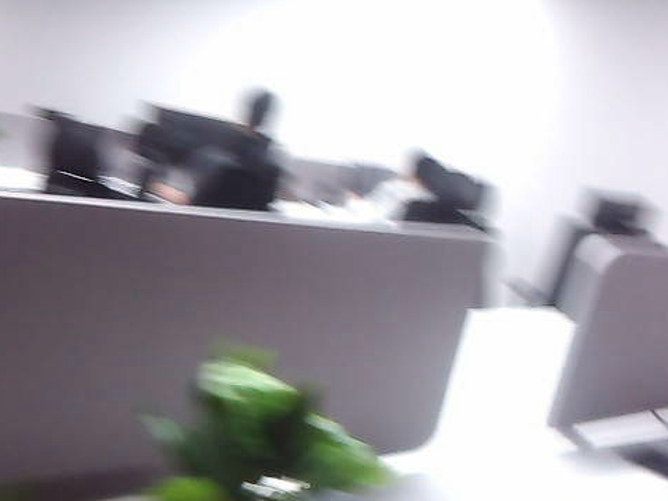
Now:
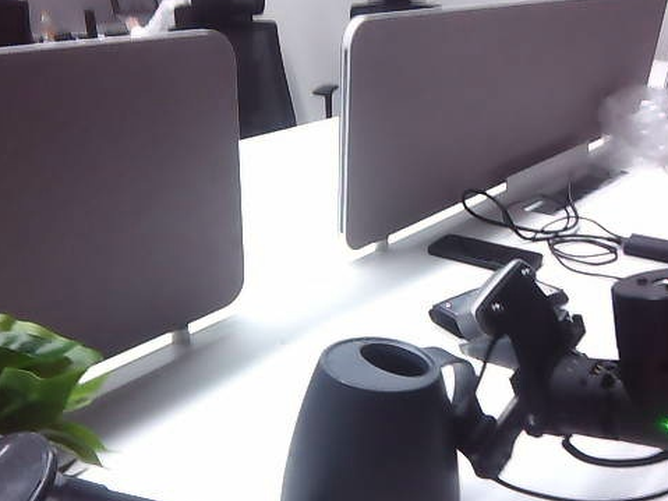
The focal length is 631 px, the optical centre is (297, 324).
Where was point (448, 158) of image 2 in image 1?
[666, 373]
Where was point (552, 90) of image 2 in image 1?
out of view
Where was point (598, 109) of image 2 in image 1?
out of view
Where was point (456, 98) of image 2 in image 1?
out of view
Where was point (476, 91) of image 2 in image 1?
out of view
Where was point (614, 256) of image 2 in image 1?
out of view
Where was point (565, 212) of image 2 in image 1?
out of view
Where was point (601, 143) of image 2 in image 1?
out of view
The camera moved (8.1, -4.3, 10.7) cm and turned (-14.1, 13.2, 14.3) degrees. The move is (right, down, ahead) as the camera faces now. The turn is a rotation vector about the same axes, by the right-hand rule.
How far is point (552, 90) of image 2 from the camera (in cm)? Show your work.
Same point in image 1: out of view, so can't triangulate
Depth by eye ≈ 120.4 cm
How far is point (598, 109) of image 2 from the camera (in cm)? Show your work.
Same point in image 1: out of view, so can't triangulate
Depth by eye ≈ 138.5 cm
